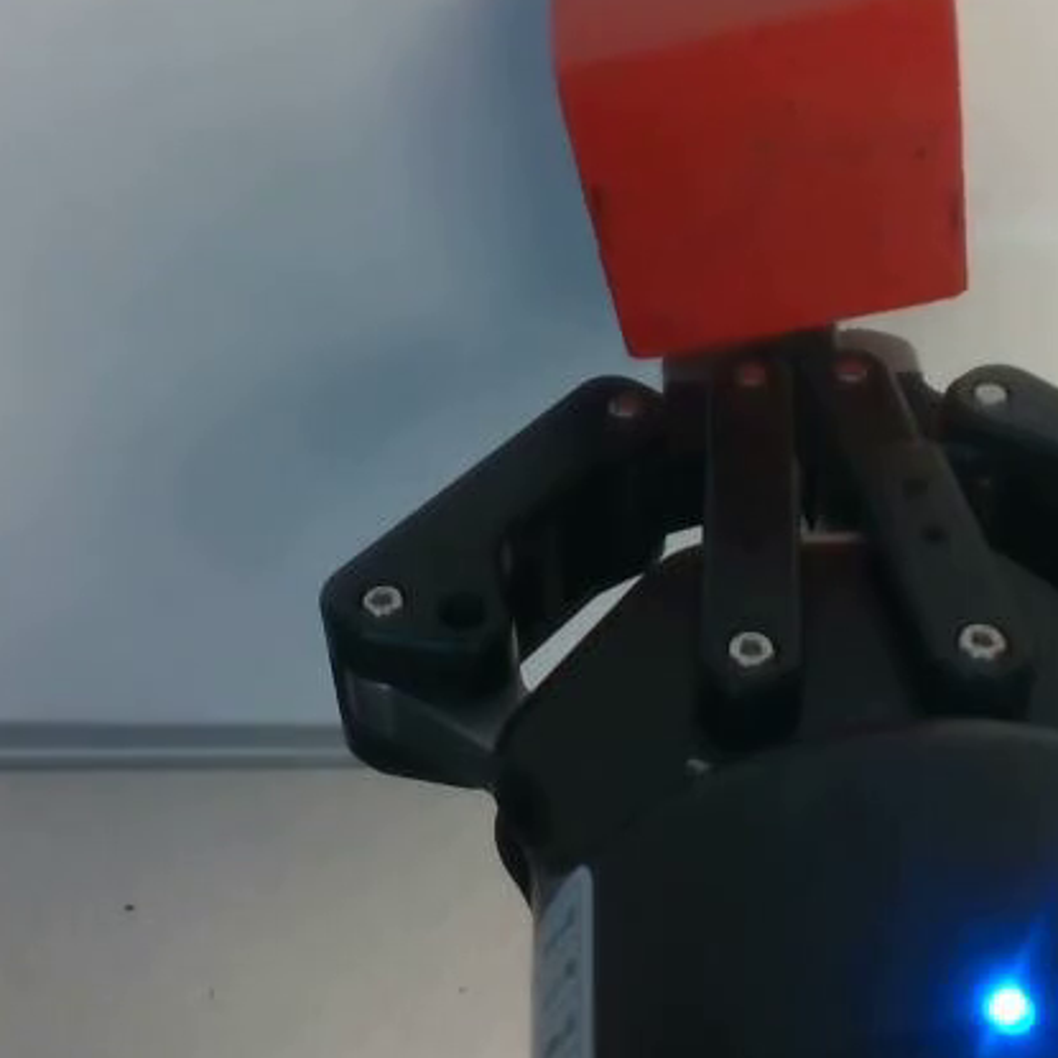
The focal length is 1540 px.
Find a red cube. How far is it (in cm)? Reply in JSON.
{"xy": [758, 110], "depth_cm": 18.3}
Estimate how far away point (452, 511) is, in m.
0.174
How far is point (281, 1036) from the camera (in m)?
0.498
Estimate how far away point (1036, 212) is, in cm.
27.4
